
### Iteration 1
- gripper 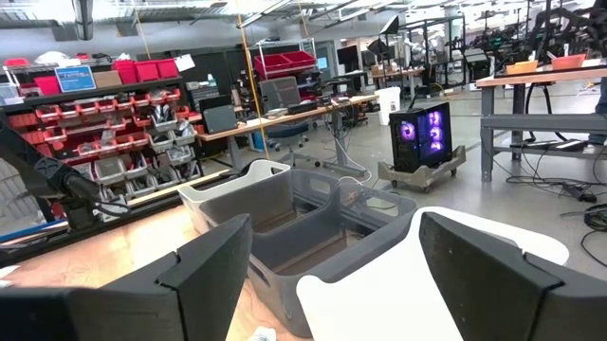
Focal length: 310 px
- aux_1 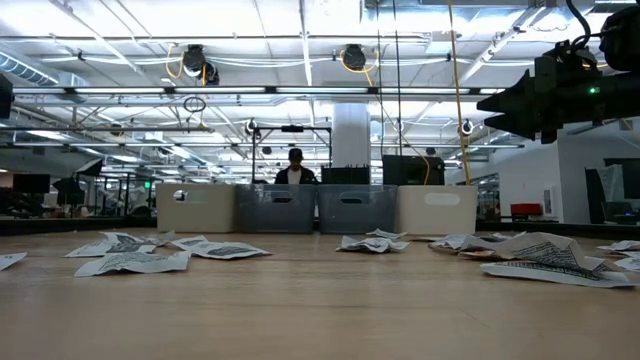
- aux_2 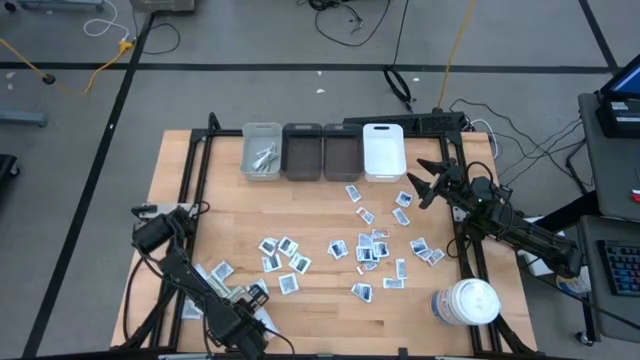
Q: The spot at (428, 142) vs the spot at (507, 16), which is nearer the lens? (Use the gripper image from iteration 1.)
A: spot at (428, 142)

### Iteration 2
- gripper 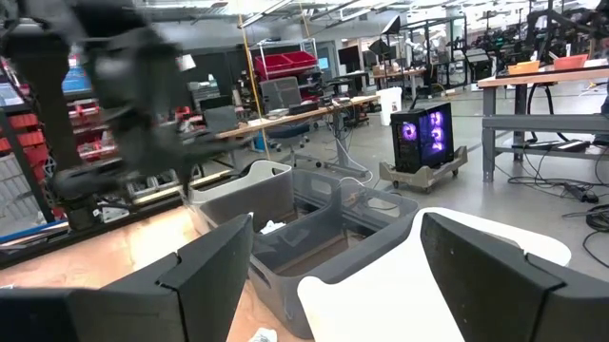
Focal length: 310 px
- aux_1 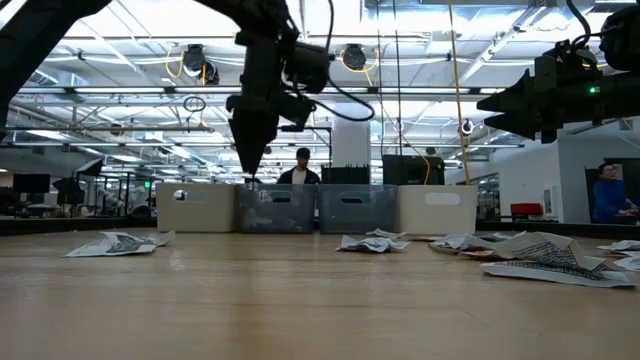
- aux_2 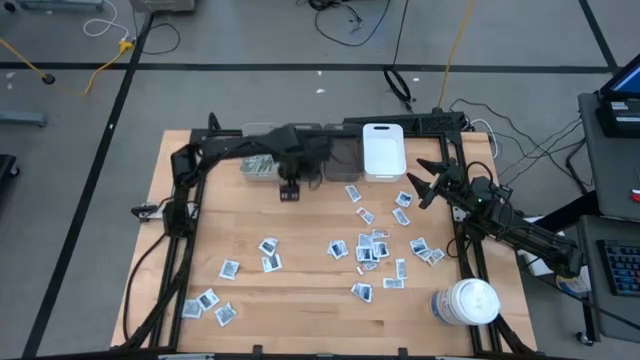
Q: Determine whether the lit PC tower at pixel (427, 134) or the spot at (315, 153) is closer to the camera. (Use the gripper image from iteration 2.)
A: lit PC tower at pixel (427, 134)
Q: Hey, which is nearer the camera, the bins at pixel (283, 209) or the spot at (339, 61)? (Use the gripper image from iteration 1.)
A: bins at pixel (283, 209)
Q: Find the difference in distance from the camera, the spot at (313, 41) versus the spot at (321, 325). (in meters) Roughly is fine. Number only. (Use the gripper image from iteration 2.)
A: 4.0
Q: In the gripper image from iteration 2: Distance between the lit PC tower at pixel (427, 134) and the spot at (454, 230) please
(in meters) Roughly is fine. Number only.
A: 2.4
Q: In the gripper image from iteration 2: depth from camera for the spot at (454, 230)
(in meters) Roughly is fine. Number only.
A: 0.1
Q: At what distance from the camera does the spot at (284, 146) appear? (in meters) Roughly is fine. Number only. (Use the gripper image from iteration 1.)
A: 3.4
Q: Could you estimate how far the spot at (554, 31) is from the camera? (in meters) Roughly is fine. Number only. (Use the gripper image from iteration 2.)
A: 1.8
